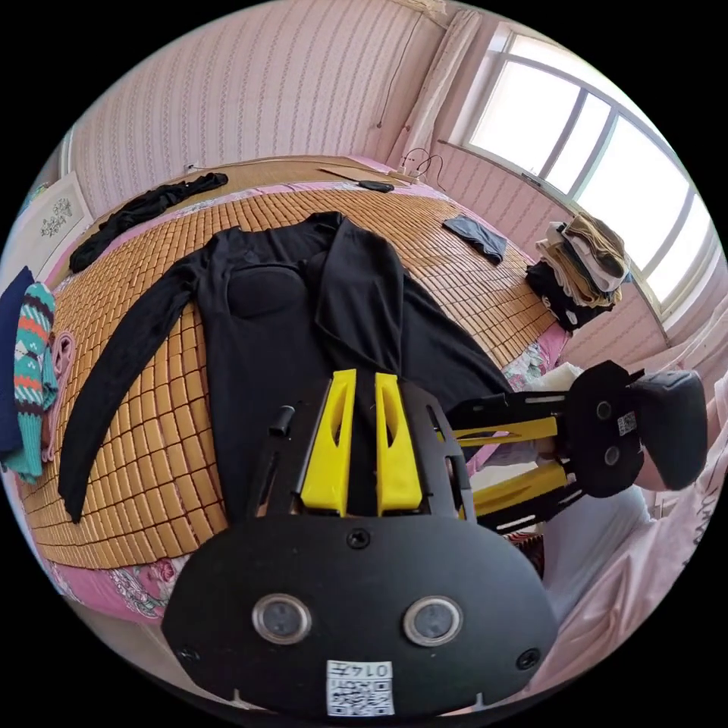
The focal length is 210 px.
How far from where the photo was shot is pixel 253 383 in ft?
0.808

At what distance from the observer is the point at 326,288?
1.088ft

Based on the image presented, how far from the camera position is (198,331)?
269 millimetres

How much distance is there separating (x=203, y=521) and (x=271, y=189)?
1.001m

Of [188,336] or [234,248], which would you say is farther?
[234,248]

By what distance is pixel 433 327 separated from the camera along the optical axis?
0.362m

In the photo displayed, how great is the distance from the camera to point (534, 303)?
55.1 centimetres

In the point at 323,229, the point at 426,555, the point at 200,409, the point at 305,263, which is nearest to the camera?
the point at 426,555

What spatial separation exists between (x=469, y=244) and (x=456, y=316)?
46.0 centimetres

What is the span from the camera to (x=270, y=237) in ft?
1.378

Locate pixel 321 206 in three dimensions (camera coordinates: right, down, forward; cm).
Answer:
(-14.7, -53.4, 56.1)

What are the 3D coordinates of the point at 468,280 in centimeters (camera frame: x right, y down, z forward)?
(27.0, -24.1, 49.6)

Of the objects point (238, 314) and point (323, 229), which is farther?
point (323, 229)

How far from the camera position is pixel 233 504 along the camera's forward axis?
0.174 metres

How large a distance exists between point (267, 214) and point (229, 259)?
25.6 centimetres

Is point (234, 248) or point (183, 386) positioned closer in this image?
point (183, 386)

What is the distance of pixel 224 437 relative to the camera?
20.6 cm

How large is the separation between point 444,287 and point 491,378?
24.1 cm

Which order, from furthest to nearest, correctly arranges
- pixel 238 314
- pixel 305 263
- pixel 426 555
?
pixel 305 263, pixel 238 314, pixel 426 555

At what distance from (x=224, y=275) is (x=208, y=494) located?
35.7 cm

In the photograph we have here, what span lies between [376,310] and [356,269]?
0.110 metres

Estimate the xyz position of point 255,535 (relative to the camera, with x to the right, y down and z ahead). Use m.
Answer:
(-0.030, 0.045, 0.043)

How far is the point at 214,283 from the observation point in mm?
300
